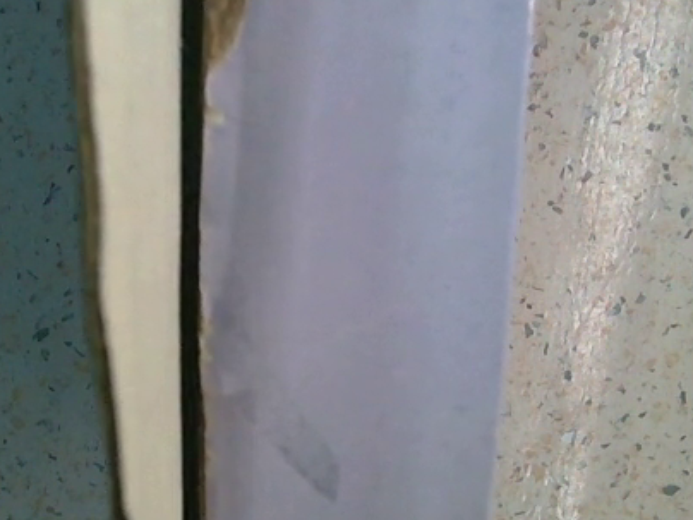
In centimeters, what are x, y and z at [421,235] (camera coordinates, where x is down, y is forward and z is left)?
(-0.2, 5.7, -0.6)

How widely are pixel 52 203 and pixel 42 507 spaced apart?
9.1cm

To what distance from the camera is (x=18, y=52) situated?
18.2 centimetres

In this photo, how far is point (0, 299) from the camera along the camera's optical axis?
186mm

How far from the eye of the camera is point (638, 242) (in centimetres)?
19.5

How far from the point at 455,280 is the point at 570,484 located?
0.166 meters

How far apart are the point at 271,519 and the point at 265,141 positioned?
3.2 centimetres

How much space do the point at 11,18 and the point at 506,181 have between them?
0.566ft

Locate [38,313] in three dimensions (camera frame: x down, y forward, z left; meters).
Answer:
(0.015, 0.187, 0.089)

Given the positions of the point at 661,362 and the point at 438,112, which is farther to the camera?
the point at 661,362

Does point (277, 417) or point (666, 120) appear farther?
point (666, 120)

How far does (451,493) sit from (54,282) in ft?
0.521

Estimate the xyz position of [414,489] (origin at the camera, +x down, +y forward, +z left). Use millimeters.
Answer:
(20, 58, -6)

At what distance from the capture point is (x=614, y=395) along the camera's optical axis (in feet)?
0.648

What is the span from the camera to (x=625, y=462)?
0.653ft

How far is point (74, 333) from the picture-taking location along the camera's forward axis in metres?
0.188

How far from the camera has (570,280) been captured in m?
0.195

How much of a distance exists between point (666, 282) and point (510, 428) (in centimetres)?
6.1

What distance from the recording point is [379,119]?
0.181ft

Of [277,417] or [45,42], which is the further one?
[45,42]

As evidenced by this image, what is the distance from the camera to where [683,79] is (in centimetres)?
19.3
